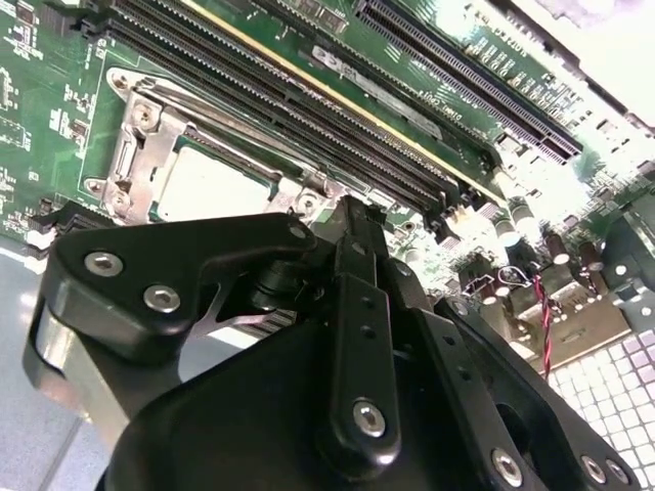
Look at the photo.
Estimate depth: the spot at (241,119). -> 15.0 centimeters, roughly.
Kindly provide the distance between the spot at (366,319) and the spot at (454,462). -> approx 3.1 centimeters
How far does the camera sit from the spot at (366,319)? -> Its depth is about 8.6 centimeters.
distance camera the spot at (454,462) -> Close to 6.7 centimeters.
